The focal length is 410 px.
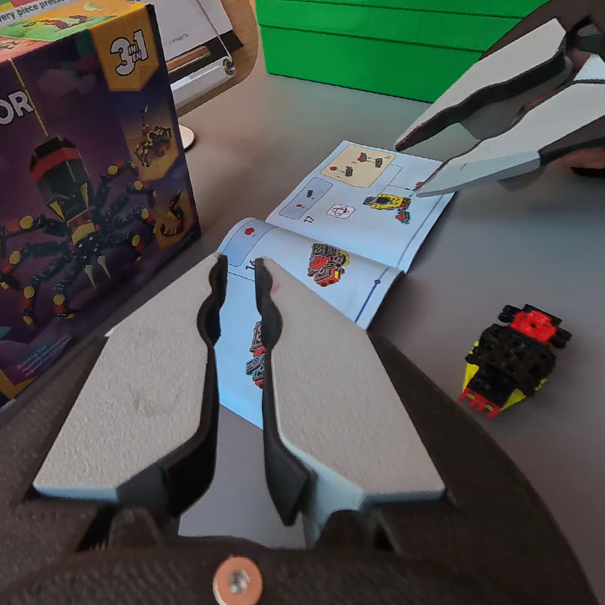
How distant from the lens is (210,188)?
0.33 meters

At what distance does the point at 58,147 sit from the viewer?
166 millimetres

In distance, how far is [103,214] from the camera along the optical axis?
201 mm

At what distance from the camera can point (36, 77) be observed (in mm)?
148

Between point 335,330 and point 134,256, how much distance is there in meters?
0.18

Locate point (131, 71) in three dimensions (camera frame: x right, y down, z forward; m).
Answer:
(-0.082, -0.109, 0.183)

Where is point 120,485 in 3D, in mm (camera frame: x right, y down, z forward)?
(-29, 29, 61)

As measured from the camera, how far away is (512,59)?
258 millimetres

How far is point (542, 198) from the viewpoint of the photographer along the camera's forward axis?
1.025 feet

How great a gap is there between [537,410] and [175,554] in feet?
0.64

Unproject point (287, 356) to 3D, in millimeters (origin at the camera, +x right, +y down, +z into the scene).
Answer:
(-4, 12, 91)

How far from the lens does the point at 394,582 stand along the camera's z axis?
53 millimetres

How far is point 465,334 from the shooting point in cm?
23.3

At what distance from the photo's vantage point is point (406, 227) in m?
0.28
